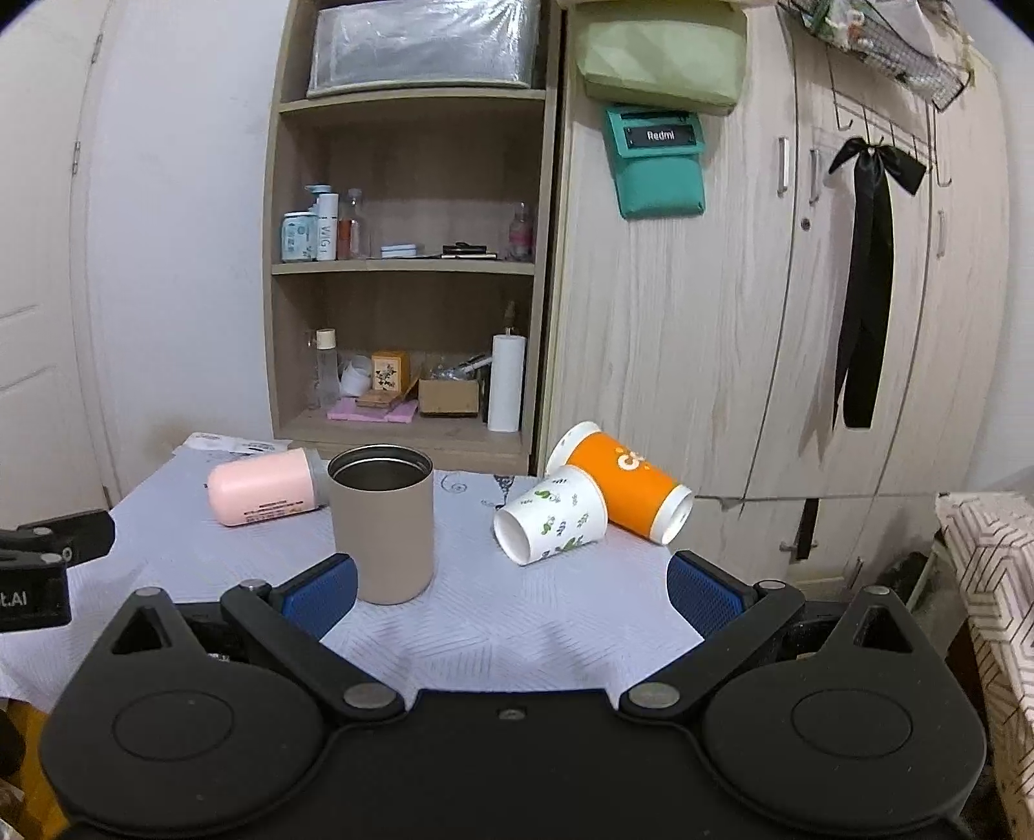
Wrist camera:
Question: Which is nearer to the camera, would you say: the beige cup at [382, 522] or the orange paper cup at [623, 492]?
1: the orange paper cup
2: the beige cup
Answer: 2

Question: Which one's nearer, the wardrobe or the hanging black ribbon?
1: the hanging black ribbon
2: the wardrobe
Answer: 1

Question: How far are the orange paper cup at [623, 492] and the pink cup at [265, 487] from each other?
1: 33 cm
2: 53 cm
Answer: 1

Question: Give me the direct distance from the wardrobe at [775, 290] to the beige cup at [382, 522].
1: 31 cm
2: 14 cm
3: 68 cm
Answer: 3

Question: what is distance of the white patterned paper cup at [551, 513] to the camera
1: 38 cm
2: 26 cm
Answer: 1

